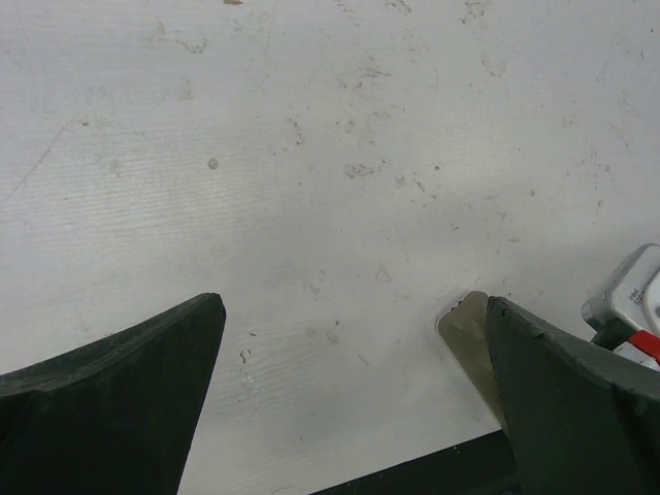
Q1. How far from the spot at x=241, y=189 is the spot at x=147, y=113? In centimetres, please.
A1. 7.3 centimetres

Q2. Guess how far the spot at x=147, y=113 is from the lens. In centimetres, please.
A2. 29.3 centimetres

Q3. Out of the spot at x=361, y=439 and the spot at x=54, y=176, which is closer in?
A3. the spot at x=54, y=176

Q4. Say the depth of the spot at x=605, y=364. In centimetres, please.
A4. 8.3 centimetres

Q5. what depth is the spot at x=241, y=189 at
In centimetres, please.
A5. 30.8 centimetres

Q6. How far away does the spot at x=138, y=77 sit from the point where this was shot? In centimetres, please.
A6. 29.1 centimetres

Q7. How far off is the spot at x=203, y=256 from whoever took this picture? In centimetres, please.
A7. 30.1 centimetres

